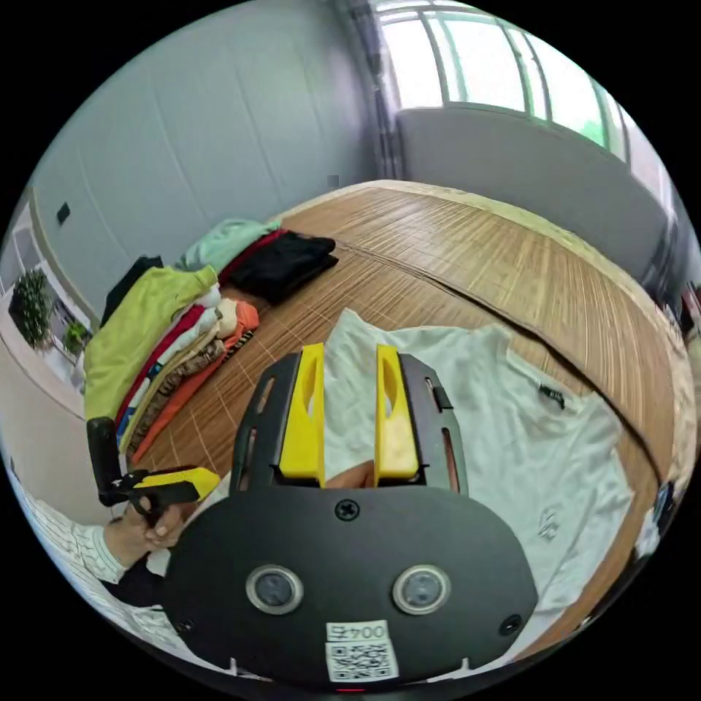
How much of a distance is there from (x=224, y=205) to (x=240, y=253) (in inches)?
32.20

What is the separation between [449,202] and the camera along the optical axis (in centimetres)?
70.0

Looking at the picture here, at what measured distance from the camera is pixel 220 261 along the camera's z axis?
1.708 ft

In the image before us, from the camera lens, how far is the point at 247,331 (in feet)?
1.303

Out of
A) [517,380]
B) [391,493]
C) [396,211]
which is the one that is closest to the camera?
[391,493]

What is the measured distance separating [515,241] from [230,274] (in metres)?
0.928

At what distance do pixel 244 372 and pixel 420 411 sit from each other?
0.353 m

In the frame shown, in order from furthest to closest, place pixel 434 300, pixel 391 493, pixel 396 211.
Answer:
pixel 396 211, pixel 434 300, pixel 391 493

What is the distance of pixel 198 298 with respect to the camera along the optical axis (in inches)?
11.80

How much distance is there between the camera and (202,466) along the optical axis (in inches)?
10.00

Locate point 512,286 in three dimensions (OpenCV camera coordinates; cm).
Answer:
(36.3, -16.2, 36.3)

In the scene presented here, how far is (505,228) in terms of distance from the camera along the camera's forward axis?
0.538 m

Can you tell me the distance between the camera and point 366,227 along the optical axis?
594 millimetres

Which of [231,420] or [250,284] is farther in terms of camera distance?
[250,284]

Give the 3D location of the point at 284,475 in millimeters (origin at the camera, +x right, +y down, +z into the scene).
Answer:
(-23, 40, 60)

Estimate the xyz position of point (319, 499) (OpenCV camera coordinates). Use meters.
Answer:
(-0.009, 0.038, 0.047)

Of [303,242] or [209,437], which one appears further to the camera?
[303,242]

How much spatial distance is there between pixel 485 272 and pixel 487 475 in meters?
0.432

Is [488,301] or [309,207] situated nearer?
[488,301]

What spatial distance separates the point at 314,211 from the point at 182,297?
2.537ft

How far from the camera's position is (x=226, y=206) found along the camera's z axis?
2.989 feet

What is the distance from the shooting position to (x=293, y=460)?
63mm

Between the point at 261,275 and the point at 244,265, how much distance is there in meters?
0.167
